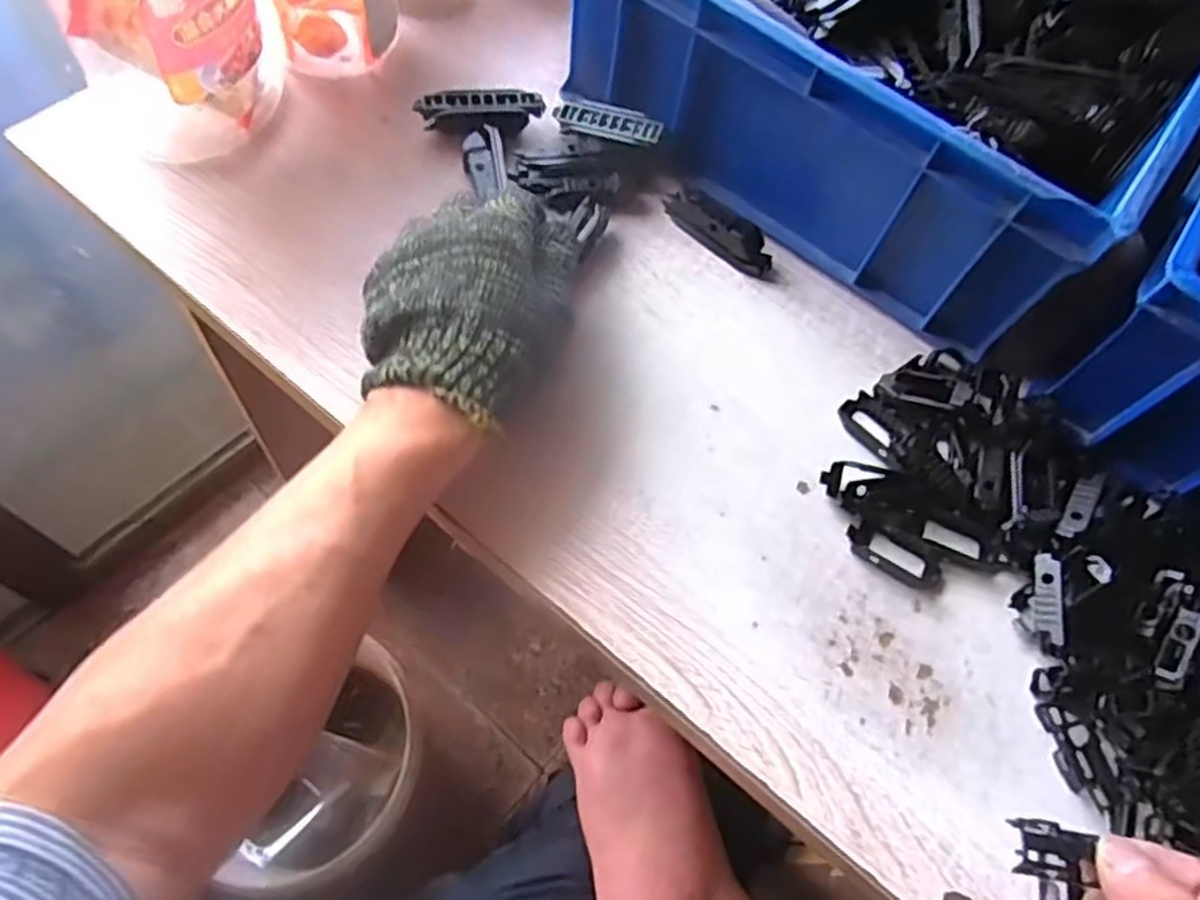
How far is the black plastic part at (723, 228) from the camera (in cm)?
48.6
